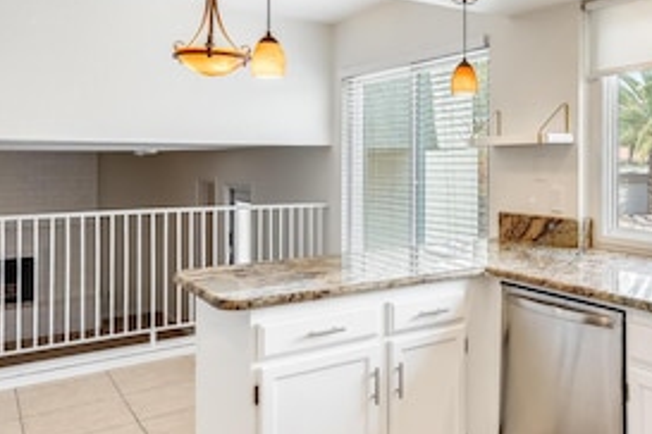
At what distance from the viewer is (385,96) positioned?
4757mm

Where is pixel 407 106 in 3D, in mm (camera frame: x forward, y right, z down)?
(4473, 617, -814)

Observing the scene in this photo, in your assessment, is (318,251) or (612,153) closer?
(612,153)

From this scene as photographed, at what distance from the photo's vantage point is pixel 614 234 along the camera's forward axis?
2.84 meters

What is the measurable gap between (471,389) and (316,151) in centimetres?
328

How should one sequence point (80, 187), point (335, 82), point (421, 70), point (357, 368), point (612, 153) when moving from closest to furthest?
point (357, 368) → point (612, 153) → point (421, 70) → point (335, 82) → point (80, 187)

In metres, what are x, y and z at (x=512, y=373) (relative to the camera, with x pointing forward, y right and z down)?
(2.46, 0.77, 0.64)

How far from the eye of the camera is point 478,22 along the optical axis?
3.58m

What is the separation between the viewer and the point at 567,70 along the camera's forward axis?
2954 mm

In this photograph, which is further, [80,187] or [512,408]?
[80,187]

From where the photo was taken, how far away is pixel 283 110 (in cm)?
520

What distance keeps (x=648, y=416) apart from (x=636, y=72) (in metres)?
1.63

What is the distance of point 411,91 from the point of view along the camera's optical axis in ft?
14.4

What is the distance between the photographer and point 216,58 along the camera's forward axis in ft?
9.87

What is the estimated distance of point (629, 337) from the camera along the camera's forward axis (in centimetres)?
195

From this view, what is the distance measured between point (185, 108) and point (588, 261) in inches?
127

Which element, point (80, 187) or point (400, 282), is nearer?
point (400, 282)

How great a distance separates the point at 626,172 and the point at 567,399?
124 cm

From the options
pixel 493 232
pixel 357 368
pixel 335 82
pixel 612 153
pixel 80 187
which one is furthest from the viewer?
pixel 80 187

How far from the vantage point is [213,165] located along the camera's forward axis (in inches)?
287

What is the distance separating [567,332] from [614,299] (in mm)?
279

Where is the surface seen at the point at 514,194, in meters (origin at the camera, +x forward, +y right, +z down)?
(3.37, 1.08, -0.13)

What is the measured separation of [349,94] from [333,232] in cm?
116
